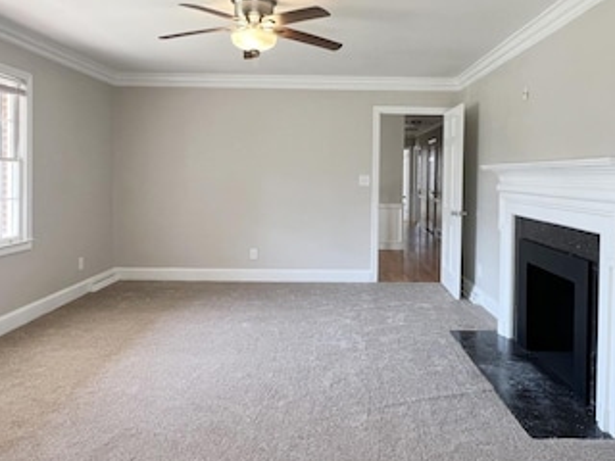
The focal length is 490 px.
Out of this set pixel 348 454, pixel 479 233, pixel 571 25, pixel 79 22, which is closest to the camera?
pixel 348 454

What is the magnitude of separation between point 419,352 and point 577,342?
1.13m

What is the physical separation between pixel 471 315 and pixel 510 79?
2.17 m

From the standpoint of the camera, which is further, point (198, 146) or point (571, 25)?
point (198, 146)

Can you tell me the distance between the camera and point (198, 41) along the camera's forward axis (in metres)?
4.19

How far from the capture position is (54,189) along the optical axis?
15.9 feet

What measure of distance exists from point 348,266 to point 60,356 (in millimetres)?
3247

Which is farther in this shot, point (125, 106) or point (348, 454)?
point (125, 106)

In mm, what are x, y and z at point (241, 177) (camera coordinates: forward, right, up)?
(5956, -774, 667)

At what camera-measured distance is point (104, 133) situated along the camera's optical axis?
5.74 m

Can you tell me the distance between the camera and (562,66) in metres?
3.16

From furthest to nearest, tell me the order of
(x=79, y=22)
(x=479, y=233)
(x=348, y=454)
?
(x=479, y=233), (x=79, y=22), (x=348, y=454)

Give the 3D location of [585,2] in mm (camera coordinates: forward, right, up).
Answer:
(2784, 1699, 1395)

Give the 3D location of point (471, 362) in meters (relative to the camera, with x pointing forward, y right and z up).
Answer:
(3.48, 1.16, -0.90)

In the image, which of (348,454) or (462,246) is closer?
(348,454)

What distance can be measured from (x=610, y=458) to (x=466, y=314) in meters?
2.35

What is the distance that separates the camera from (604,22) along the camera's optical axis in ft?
8.63

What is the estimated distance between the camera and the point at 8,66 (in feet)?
13.1

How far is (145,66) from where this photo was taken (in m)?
5.34

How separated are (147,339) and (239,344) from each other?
0.75 meters

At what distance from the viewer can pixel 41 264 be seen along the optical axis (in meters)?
4.70

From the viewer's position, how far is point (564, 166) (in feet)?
8.69

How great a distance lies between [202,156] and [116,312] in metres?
2.06
